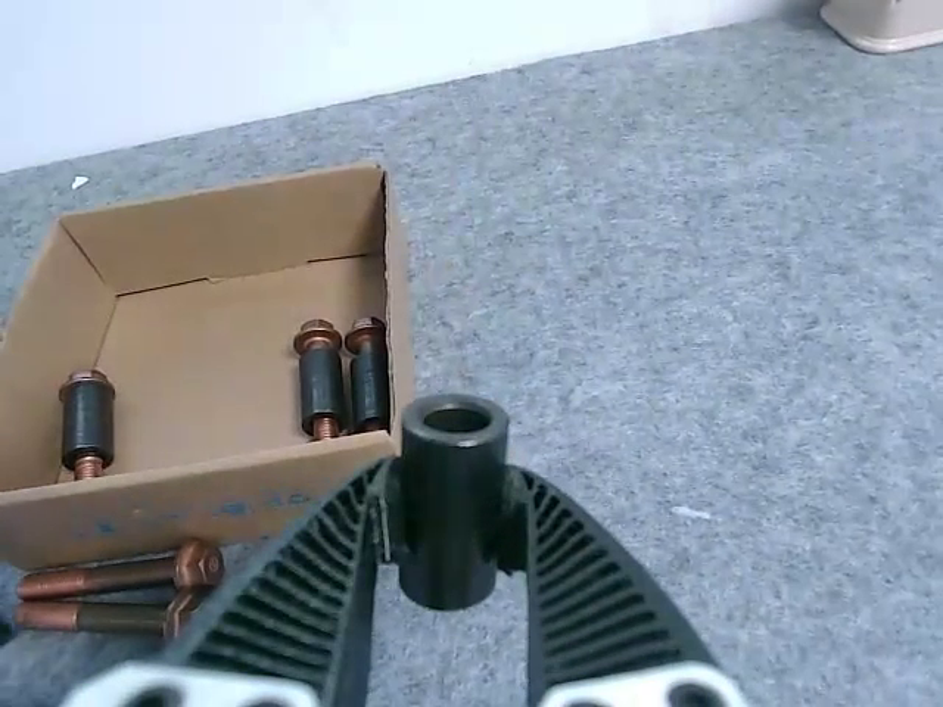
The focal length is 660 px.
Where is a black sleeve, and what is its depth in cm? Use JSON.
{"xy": [450, 444], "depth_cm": 10.0}
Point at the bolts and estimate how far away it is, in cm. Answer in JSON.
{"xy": [120, 576], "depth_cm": 23.8}
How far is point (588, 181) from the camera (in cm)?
36.1
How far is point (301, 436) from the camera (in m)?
0.274
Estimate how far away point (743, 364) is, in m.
0.274
